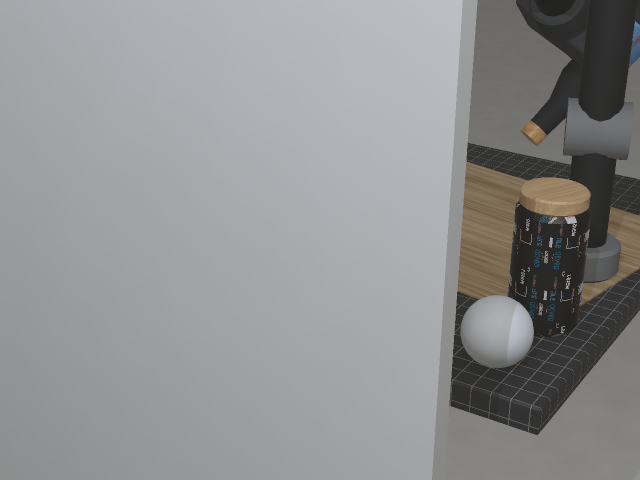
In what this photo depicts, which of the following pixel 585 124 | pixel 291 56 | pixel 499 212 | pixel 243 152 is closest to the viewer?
pixel 291 56

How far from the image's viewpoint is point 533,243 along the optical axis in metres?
1.081

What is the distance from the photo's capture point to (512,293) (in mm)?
1121

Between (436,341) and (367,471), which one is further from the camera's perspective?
(367,471)

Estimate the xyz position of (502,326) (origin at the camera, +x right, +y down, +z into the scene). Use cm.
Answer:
(16.3, 7.7, 103.2)

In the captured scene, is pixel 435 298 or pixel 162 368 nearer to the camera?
pixel 435 298

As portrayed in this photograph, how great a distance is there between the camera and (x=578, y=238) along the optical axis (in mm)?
1077

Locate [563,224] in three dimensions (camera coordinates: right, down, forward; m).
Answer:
(0.224, -0.014, 1.065)

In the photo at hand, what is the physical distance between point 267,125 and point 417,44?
12.9 cm

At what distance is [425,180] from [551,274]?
411 mm

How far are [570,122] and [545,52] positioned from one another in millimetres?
3239

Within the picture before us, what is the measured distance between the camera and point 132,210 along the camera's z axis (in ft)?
2.815

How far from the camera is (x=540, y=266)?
108.6cm

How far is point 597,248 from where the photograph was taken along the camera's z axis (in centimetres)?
122.4

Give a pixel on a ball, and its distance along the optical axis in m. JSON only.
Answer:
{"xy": [497, 331], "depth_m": 1.032}

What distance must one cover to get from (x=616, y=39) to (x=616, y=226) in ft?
1.007

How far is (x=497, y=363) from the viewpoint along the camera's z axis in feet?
3.432

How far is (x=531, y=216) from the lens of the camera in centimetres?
107.5
